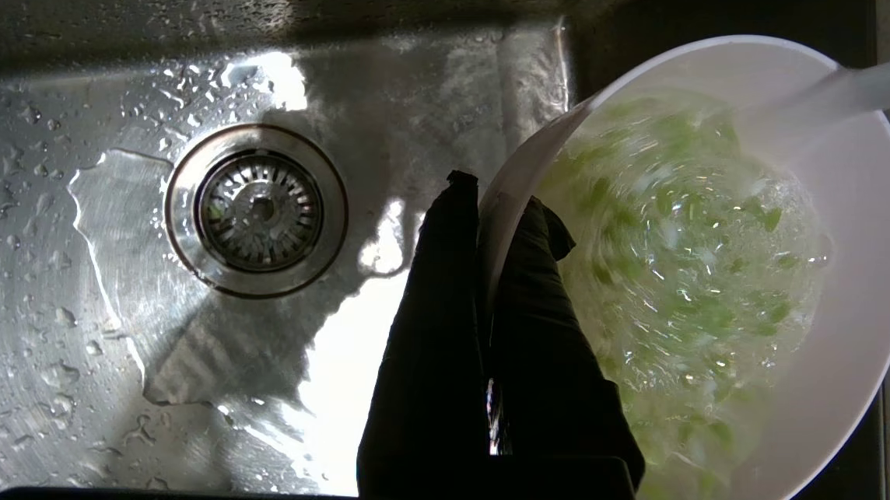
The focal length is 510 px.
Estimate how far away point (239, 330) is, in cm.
35.6
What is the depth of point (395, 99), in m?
0.355
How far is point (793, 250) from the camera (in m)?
0.166
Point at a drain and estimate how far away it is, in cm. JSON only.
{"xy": [254, 194], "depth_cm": 34.5}
